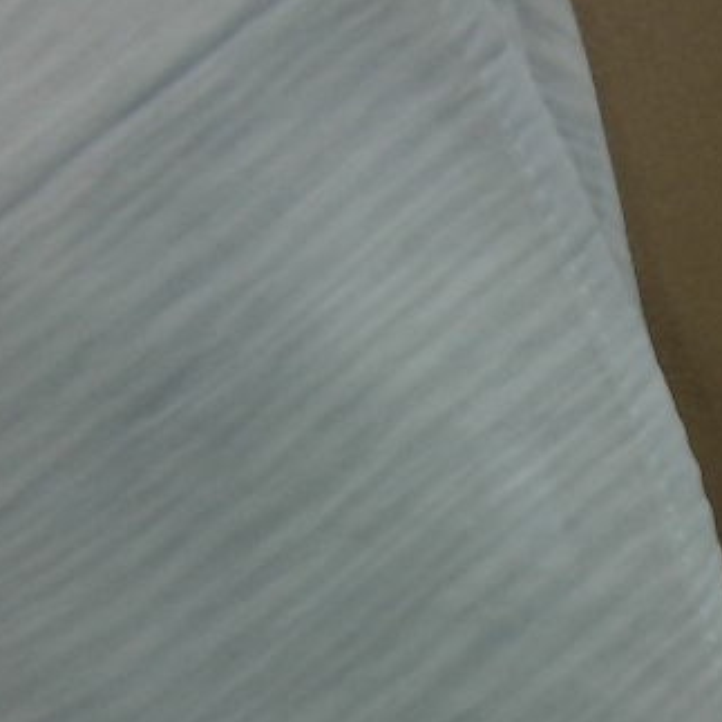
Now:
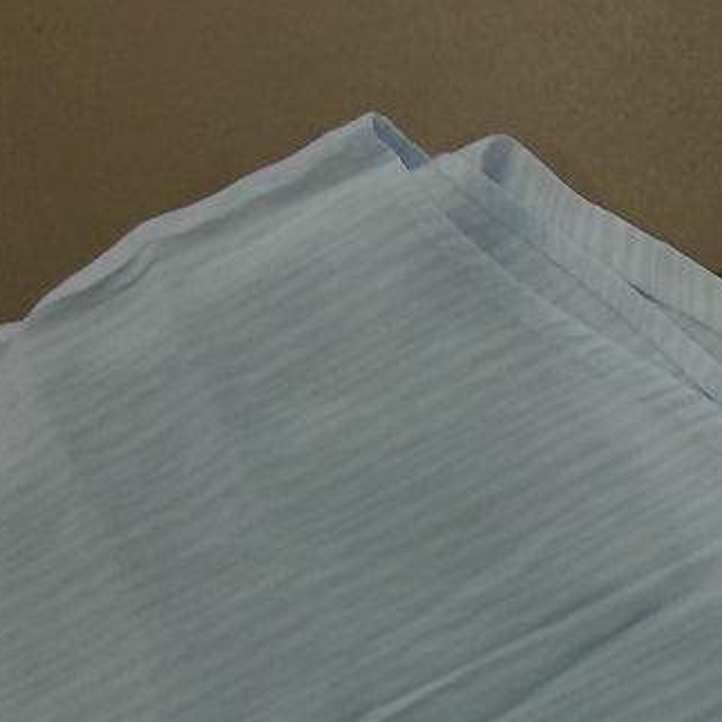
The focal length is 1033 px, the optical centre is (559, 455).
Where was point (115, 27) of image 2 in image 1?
out of view
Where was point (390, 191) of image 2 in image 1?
out of view
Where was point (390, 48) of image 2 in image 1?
out of view
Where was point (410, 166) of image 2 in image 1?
out of view
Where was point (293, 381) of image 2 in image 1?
out of view
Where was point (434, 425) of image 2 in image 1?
out of view
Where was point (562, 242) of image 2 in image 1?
out of view
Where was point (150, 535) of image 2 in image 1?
out of view
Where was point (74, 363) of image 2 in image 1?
out of view
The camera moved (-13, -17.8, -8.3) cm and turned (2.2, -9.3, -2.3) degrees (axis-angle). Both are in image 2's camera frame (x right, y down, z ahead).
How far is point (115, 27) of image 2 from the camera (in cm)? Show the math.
Same point in image 1: out of view, so can't triangulate
Depth ≈ 31.3 cm
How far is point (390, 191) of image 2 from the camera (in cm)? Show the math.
Same point in image 1: out of view, so can't triangulate
Depth ≈ 29.1 cm
